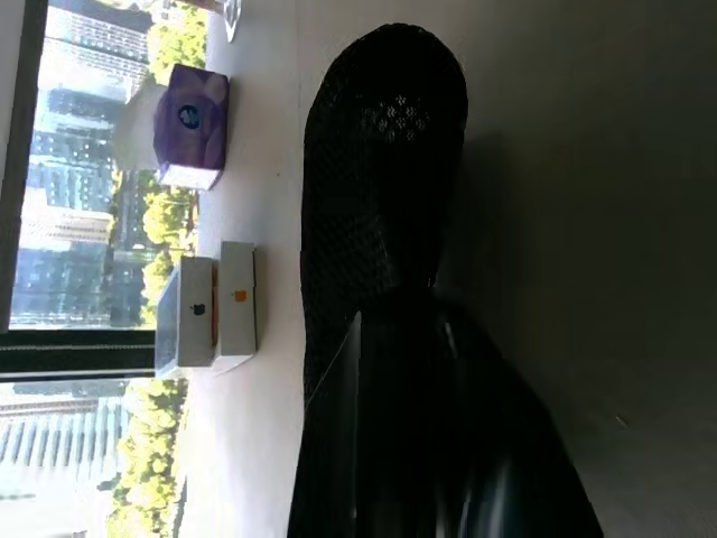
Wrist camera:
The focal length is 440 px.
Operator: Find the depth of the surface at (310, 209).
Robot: 122 mm
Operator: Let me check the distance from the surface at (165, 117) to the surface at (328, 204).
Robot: 499 mm
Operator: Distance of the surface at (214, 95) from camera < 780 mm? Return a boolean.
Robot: True
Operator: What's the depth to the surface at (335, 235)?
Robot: 113 mm
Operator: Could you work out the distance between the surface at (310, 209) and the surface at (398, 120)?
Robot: 33 mm
